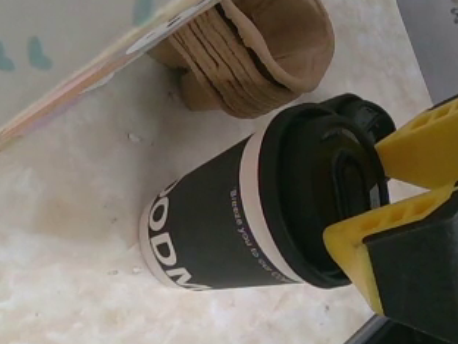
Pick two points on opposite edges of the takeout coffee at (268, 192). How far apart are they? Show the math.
Real size ≈ 12.4 cm
Endpoints: (158, 195), (385, 190)
Size in the image = √((385 − 158)² + (195 − 190)²) = 227 px
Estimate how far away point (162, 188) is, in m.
0.36
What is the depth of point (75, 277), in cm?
30.0
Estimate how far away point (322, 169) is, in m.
0.26
